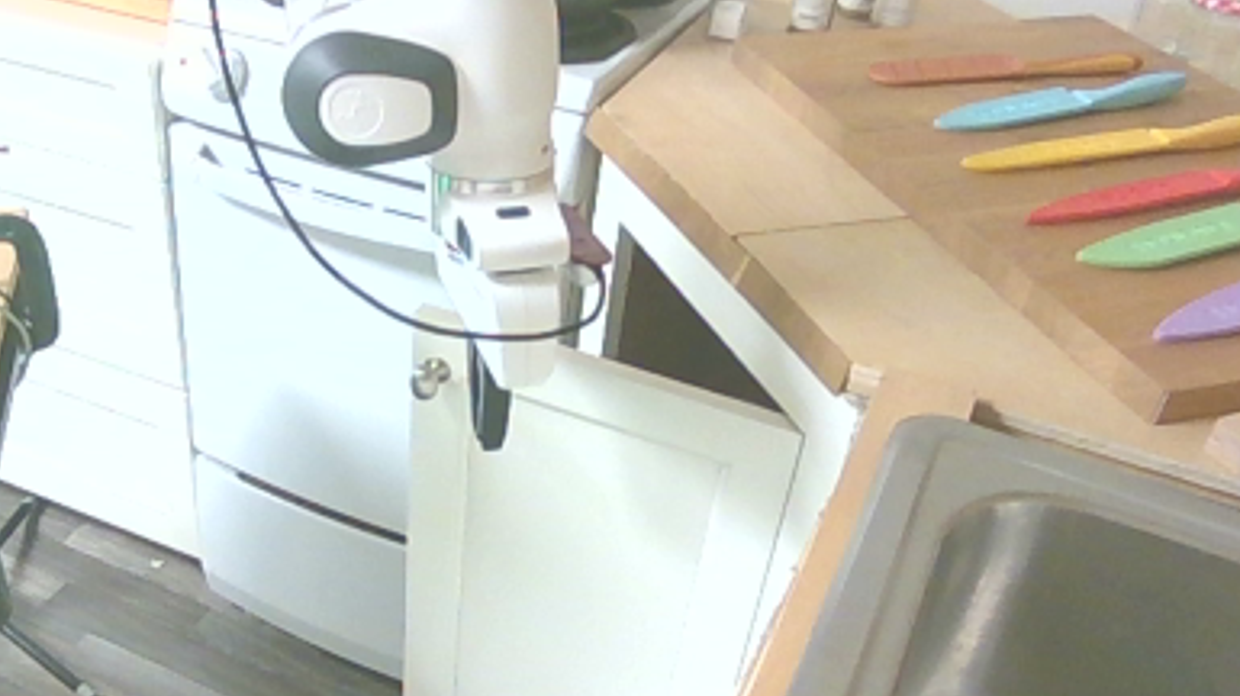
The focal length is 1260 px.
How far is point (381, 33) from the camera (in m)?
0.769
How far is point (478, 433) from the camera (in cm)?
95.4
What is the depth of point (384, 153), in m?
0.791
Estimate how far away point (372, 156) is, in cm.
79.4
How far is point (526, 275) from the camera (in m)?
0.810
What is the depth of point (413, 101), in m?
0.774
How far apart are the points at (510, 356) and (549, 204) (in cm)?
10.3
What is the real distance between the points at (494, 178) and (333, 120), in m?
0.112
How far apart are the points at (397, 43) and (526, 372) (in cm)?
22.1
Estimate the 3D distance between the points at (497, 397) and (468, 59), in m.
0.256
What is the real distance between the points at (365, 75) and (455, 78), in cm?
5.6
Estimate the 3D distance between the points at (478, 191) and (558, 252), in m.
0.068
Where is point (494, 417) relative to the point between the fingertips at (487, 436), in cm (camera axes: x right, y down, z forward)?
0.4, -1.4, -2.1
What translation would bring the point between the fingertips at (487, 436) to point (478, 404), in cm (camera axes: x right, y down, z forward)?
-0.8, -2.4, -2.8
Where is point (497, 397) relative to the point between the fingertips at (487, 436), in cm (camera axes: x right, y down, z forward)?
0.6, -2.8, -3.3
